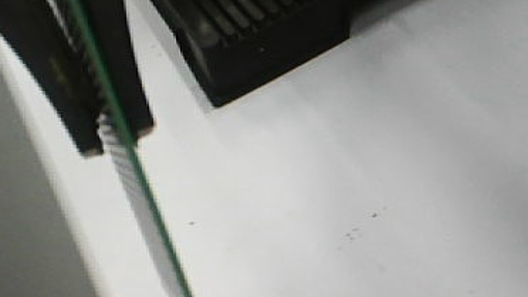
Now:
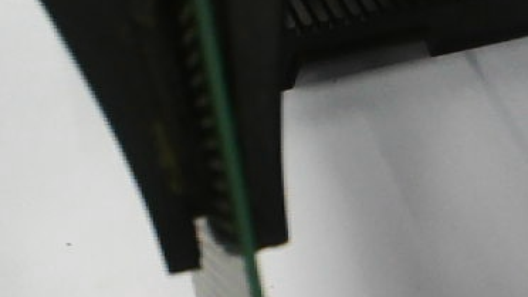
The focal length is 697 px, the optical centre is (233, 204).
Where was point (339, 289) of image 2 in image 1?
[449, 194]
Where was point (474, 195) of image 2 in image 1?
out of view
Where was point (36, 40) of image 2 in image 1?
hidden
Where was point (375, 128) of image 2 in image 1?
[436, 49]
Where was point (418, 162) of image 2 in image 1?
[486, 66]
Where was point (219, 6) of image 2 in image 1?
moved
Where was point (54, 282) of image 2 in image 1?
[190, 260]
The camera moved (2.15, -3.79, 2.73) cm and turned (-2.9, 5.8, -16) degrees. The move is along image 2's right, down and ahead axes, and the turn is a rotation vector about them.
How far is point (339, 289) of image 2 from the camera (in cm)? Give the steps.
Match in image 1: (449, 194)
Lens distortion: small
Without the rotation = (449, 194) rotated by (2.9, -5.8, 16) degrees = (374, 209)
Disparity in y = 209 - 289 = -80 px
Pixels from centre = 209 - 204 = 5 px
Depth = (focal length · move down - pixels from centre · move ahead) / disparity = (697 · (-3.79) - 5 · 2.73) / (-80) = (-2641.63 - 13.65) / (-80) = -2655.28 / (-80) = 33.2 cm
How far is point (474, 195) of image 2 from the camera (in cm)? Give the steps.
Match in image 1: out of view, so can't triangulate
Depth ≈ 36.0 cm
